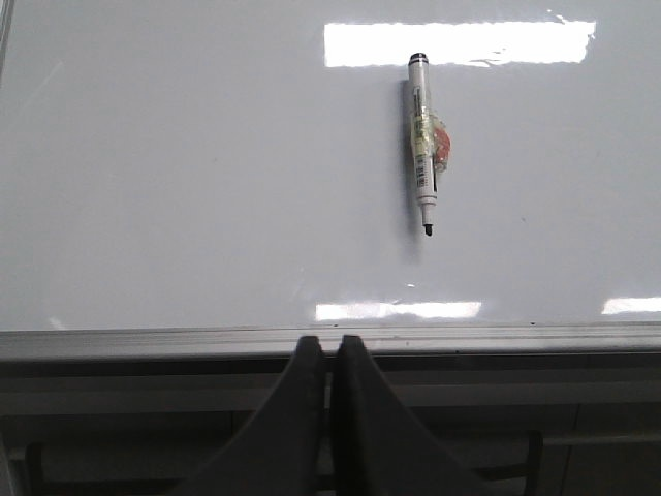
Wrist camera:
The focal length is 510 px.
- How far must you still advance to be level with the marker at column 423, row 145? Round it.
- Approximately 0.26 metres.
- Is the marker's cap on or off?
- The cap is off, leaving the black writing tip exposed.
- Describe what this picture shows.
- A white marker with a black end and tip lies on a glossy pale surface with bright light reflections, with a dark gripper in front at the bottom.
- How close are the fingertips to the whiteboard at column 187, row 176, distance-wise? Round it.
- I estimate 0.27 metres.
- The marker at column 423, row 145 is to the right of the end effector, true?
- Yes.
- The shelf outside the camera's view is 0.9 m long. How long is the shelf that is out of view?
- The shelf is 0.9 m long.
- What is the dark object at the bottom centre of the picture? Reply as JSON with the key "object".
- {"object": "gripper fingers"}
